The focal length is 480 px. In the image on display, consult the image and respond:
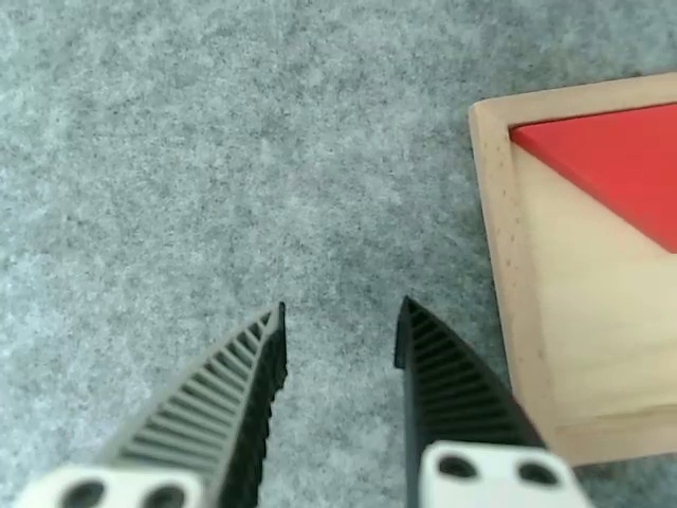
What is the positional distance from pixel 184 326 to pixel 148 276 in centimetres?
2.3

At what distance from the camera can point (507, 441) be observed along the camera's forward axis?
0.082 m

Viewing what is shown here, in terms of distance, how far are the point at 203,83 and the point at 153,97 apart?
0.064 feet

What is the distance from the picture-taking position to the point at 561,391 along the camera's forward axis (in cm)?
16.2

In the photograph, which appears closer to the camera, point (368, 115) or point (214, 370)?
point (214, 370)

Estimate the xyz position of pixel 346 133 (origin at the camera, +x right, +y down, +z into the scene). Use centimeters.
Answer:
(0.3, -4.4, 17.4)

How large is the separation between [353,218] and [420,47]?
0.067 meters

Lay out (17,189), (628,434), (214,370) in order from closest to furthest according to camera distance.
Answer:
(214,370), (628,434), (17,189)

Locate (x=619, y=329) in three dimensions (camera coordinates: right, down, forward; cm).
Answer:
(9.6, 2.5, 16.3)

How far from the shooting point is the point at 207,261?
0.174m

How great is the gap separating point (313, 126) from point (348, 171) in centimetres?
2.1

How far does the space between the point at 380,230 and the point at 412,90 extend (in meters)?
0.052

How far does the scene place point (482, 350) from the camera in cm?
16.7

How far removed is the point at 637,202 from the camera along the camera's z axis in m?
0.159

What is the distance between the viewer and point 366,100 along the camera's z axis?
0.175 m

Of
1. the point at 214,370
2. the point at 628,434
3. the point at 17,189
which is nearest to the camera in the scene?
the point at 214,370

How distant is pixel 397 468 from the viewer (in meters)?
0.165

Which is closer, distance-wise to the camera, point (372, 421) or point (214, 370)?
point (214, 370)

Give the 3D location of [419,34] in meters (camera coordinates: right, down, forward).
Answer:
(0.030, -0.081, 0.176)

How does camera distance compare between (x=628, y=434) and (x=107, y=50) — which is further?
(x=107, y=50)

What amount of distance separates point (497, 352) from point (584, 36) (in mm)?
117

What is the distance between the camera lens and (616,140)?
16.0 cm

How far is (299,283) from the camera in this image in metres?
0.172
